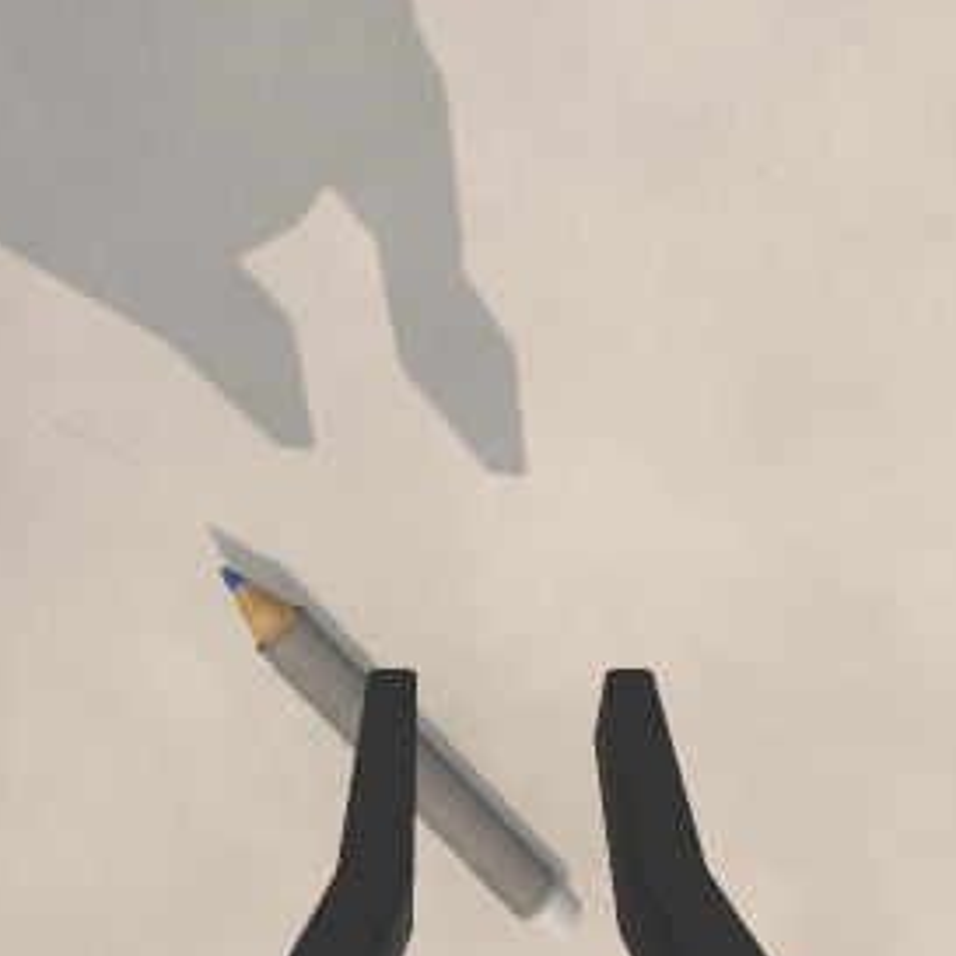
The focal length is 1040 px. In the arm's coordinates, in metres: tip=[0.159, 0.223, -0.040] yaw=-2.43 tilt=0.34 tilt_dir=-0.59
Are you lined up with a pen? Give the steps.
Pen: pixel (439, 775)
Going straight down, the gripper lands at: (515, 582)
Gap right in the image ≈ -0.011 m
Gap up in the image ≈ -0.033 m
Image right, in the arm's axes = (cos(yaw), sin(yaw)) = (cos(-2.43), sin(-2.43)) = (-0.757, -0.653)
Image up, in the arm's axes = (-sin(yaw), cos(yaw)) = (0.653, -0.757)
Move = gap right × image right + gap up × image up = -0.011 × (-0.757, -0.653) + (-0.033) × (0.653, -0.757) = (-0.013, 0.032) m
Goal = tip + move = (0.159, 0.223) + (-0.013, 0.032) = (0.146, 0.255) m
Length of the move = √((-0.013)² + 0.032²) = 0.035 m
Lined up (within 0.02 m)? 0.035 ≥ 0.02, so no
